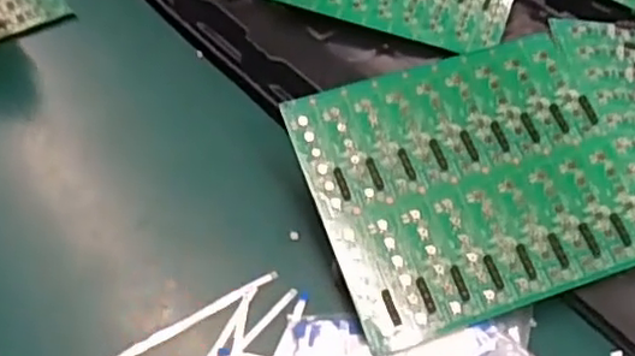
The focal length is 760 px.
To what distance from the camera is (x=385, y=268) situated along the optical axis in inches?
17.43

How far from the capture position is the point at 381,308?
1.427 ft

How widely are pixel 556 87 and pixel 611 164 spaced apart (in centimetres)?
6.4

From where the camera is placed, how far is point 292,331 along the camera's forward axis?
446 millimetres

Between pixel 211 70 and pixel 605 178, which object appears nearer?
pixel 605 178

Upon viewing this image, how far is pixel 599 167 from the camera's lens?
478mm

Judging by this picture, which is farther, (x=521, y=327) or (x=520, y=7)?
(x=520, y=7)

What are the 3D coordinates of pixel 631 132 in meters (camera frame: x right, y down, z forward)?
(0.214, -0.031, 0.508)

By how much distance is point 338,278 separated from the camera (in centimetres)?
45.7

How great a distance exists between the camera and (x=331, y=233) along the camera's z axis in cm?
45.3

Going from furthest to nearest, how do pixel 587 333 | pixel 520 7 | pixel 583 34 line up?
pixel 520 7 → pixel 583 34 → pixel 587 333

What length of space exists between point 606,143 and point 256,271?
0.243 m

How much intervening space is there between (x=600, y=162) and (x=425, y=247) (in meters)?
0.131

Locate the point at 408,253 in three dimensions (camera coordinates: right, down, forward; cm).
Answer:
(5.4, 4.5, 44.8)

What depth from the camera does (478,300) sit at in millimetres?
439

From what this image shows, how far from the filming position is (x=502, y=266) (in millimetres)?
448

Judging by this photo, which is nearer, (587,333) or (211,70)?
(587,333)

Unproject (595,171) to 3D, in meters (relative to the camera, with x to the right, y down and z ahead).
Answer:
(0.178, -0.004, 0.477)

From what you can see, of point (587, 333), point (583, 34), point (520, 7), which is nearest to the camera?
point (587, 333)

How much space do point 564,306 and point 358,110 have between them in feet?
0.580

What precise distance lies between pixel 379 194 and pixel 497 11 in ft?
0.784

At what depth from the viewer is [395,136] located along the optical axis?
484 mm

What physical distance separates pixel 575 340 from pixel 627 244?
6.8 cm
